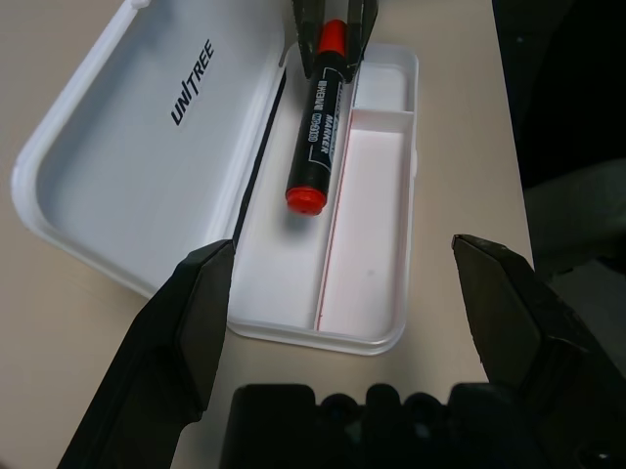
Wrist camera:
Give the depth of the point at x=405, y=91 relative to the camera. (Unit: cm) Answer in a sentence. The range from the camera to the point at x=405, y=91 is 24.5 centimetres.
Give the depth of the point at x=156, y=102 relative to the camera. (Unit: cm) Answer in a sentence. The range from the camera to the point at x=156, y=102 is 15.6 centimetres.
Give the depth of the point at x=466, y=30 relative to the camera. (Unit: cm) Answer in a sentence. The range from the camera to the point at x=466, y=30 is 28.4 centimetres.
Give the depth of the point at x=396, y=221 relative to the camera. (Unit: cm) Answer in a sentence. The range from the camera to the point at x=396, y=221 is 19.4 centimetres.
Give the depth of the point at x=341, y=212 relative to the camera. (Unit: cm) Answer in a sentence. The range from the camera to the point at x=341, y=212 is 19.6 centimetres.
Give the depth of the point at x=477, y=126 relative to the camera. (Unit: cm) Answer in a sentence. The range from the camera to the point at x=477, y=126 is 23.3 centimetres.
